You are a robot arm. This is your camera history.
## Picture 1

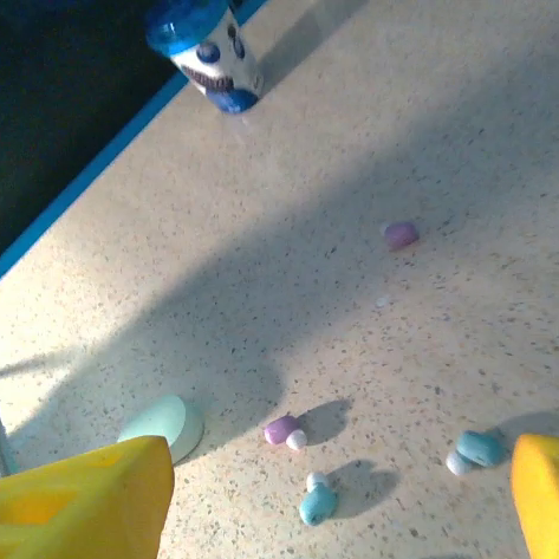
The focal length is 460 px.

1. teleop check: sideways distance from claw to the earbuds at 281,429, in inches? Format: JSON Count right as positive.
{"right_in": -1.3}
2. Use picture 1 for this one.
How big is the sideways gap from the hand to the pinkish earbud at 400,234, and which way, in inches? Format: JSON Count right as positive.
{"right_in": 1.7}
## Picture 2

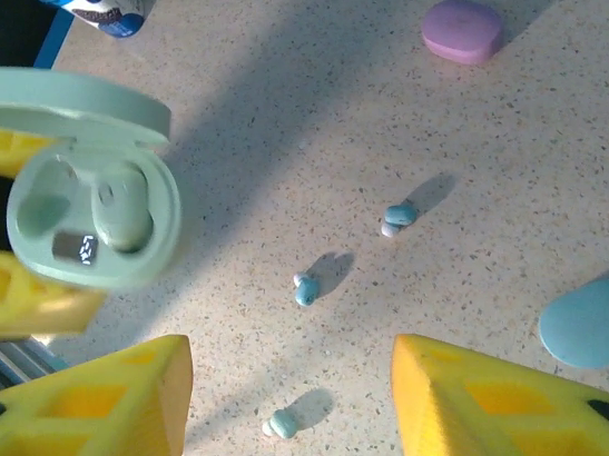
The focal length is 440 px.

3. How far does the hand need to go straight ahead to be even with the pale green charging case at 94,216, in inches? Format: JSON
{"answer_in": 1.2}
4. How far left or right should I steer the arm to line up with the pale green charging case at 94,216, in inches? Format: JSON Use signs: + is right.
{"right_in": -2.0}
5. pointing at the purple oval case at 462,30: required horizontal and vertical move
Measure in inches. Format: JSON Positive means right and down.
{"right_in": 5.1, "down_in": -1.6}
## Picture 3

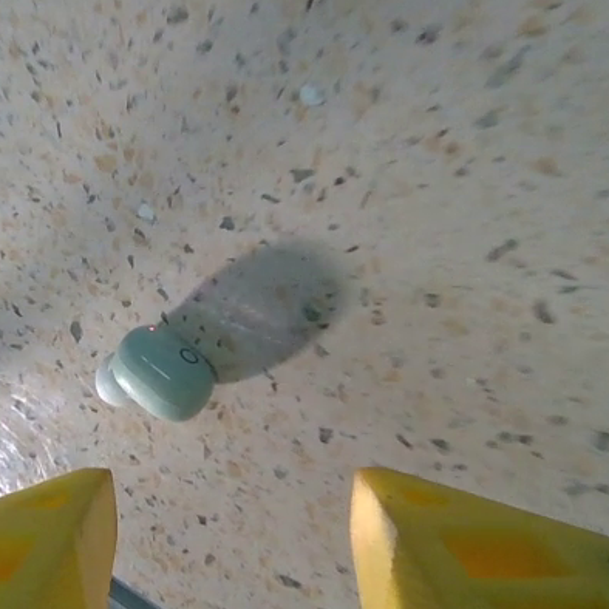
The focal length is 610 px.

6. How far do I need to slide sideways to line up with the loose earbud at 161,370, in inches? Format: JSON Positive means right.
{"right_in": -0.5}
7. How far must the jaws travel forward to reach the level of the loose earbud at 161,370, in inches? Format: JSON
{"answer_in": 1.1}
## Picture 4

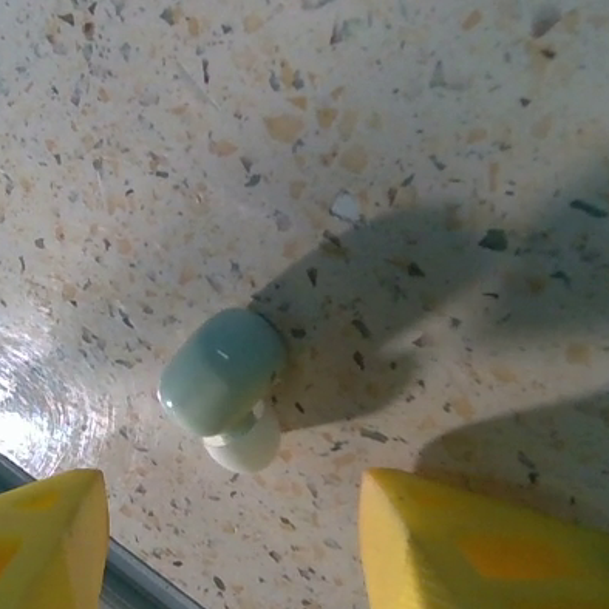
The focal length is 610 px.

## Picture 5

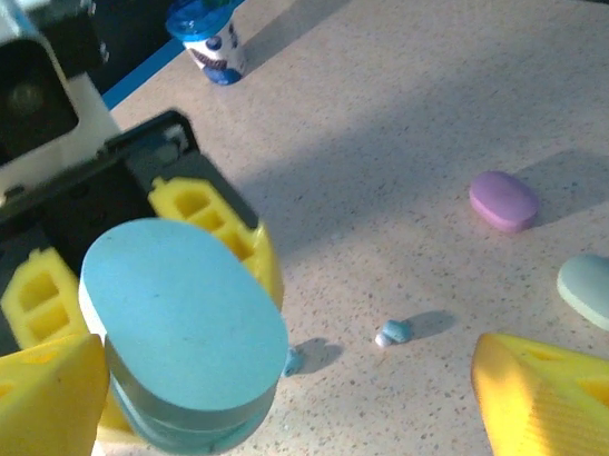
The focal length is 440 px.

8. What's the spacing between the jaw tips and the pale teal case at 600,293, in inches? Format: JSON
{"answer_in": 12.2}
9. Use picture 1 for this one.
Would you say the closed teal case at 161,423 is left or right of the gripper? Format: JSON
{"answer": "left"}
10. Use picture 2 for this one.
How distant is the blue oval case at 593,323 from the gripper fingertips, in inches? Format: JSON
{"answer_in": 8.7}
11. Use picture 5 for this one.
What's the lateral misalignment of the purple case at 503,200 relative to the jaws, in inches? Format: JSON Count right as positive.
{"right_in": 7.3}
